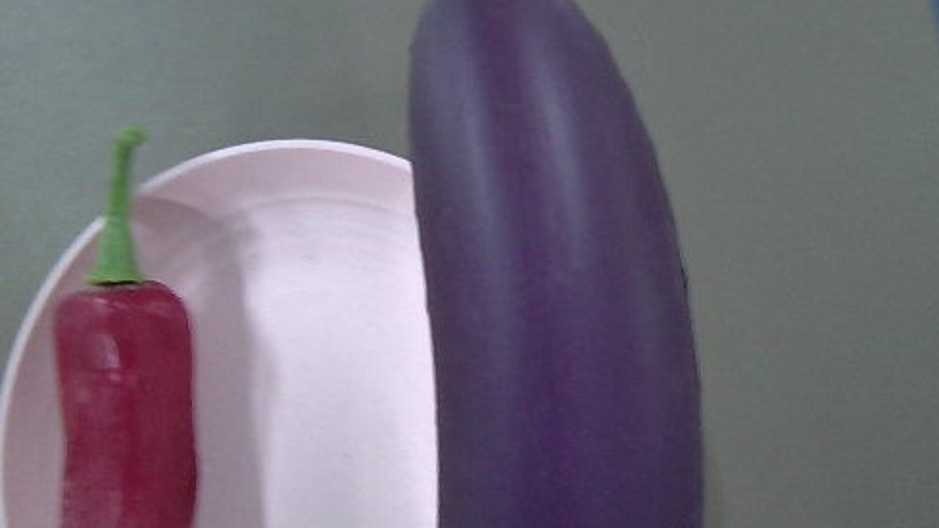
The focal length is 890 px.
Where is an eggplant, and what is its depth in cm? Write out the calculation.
Location: (555, 275)
Edges: (435, 362), (696, 365)
Apparent size = √((696 - 435)² + (365 - 362)²) = 261 px
Physical size ≈ 3.1 cm
Distance from the camera = focal length × physical size / apparent size = 890 × 3.1 / 261 = 10.6 cm
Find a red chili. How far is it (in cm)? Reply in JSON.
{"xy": [120, 331], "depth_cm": 26.4}
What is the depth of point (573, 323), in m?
0.096
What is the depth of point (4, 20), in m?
0.335
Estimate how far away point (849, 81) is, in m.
0.267
